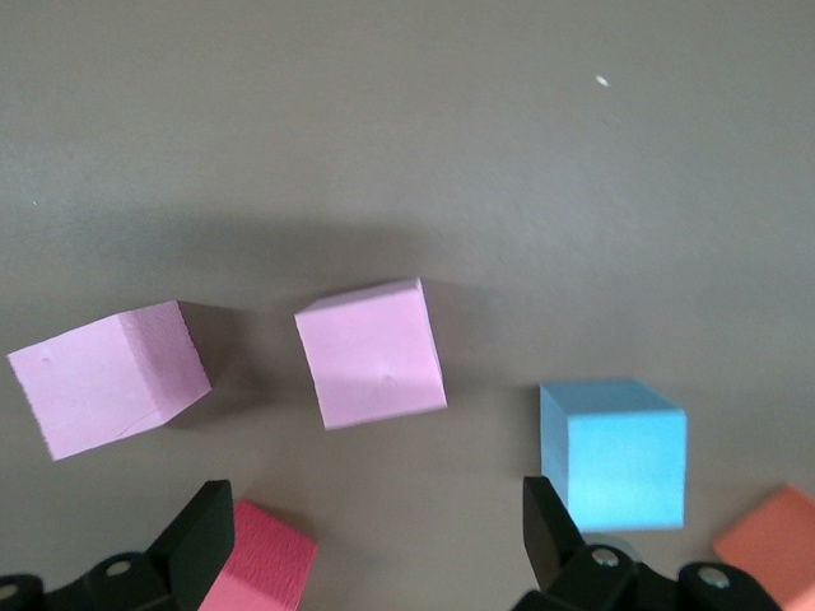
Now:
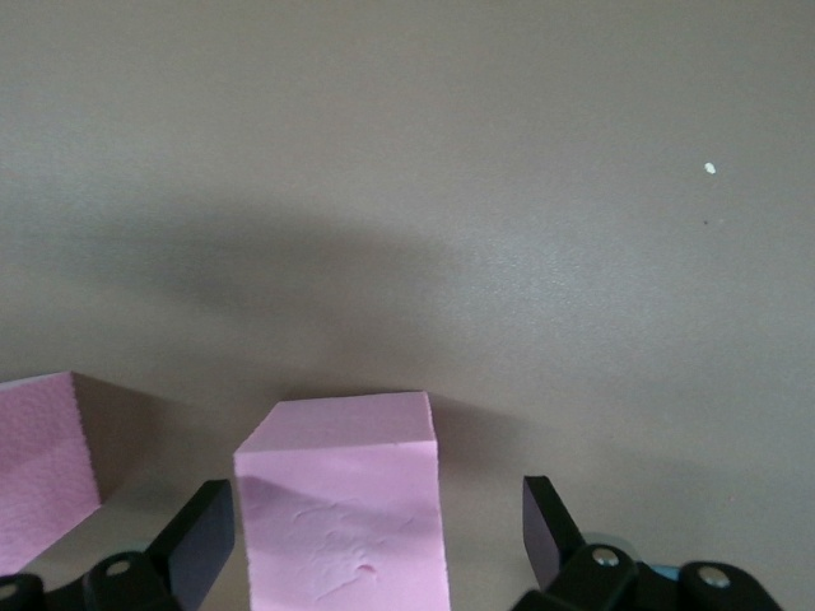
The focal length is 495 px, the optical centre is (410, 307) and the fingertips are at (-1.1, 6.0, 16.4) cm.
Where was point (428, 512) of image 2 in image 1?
[421, 335]
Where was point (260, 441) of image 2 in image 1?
[310, 309]
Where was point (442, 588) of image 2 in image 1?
[438, 386]
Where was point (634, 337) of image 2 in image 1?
[565, 217]
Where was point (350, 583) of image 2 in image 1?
[379, 389]
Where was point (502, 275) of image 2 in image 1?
[461, 184]
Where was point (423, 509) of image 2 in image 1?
[418, 332]
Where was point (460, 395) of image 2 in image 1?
[443, 277]
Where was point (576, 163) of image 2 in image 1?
[502, 94]
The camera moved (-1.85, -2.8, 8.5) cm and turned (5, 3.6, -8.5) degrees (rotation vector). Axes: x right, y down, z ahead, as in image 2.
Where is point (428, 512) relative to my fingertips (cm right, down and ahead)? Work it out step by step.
In image 1: (421, 335)
Lens distortion: small
Corrected for the turn = (421, 335) rotated by (-5, -3.6, 8.5) degrees = (382, 378)
Disparity in y = 378 - 512 = -134 px
Pixels from centre = 378 - 307 = 71 px
Depth = (focal length × move down - pixels from centre × move ahead) / disparity = (495 × (-2.8) - 71 × 8.5) / (-134) = (-1386 - 603.5) / (-134) = -1989.5 / (-134) = 14.8 cm
Right of the camera = (x - centre x) × depth / focal length = (428 - 410) × 14.8 / 495 = 0.5 cm
Down from the camera = (y - centre y) × depth / focal length = (512 - 307) × 14.8 / 495 = 6.1 cm
From the fingertips = (right, down, depth) - fingertips = (0.5, 6.1, 14.8) - (-1.1, 6.0, 16.4) = (1.6, 0.1, -1.6) cm
Would closing now pinch that exact spot? yes
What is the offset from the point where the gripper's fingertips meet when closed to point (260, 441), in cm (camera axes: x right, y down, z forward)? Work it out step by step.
In image 1: (310, 309)
Lens distortion: small
Corrected for the turn = (310, 309) rotated by (-5, -3.6, 8.5) degrees = (275, 335)
Disparity in y = 335 - 441 = -106 px
Pixels from centre = 335 - 307 = 28 px
Depth = (focal length × move down - pixels from centre × move ahead) / disparity = (495 × (-2.8) - 28 × 8.5) / (-106) = (-1386 - 238) / (-106) = -1624 / (-106) = 15.3 cm
Right of the camera = (x - centre x) × depth / focal length = (260 - 410) × 15.3 / 495 = -4.6 cm
Down from the camera = (y - centre y) × depth / focal length = (441 - 307) × 15.3 / 495 = 4.1 cm
From the fingertips = (right, down, depth) - fingertips = (-4.6, 4.1, 15.3) - (-1.1, 6.0, 16.4) = (-3.5, -1.9, -1.1) cm
Would closing now pinch that exact spot? no
